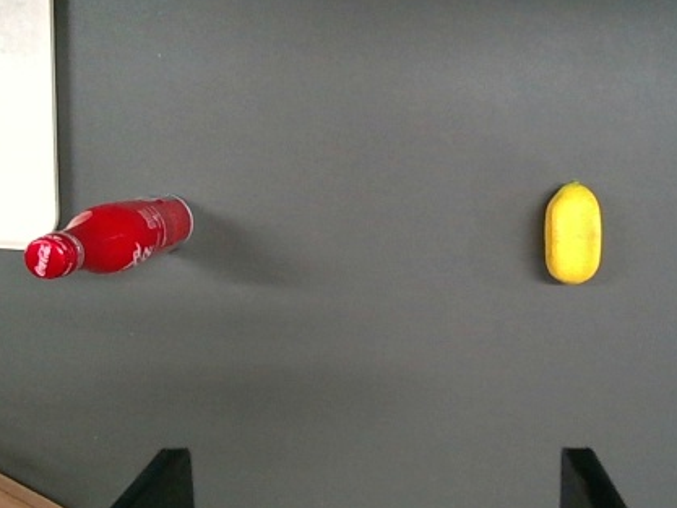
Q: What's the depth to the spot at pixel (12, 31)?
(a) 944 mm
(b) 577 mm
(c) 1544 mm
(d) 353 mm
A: (b) 577 mm
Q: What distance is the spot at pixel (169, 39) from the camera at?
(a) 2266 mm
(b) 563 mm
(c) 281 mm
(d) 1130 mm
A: (b) 563 mm
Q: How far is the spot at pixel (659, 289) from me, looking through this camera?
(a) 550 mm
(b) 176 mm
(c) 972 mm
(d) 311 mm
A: (a) 550 mm
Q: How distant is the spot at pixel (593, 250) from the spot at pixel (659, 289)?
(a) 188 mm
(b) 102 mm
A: (b) 102 mm
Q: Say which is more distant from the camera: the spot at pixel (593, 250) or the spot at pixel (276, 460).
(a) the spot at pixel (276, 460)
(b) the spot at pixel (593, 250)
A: (a) the spot at pixel (276, 460)
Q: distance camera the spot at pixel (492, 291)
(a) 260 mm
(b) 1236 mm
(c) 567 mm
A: (c) 567 mm
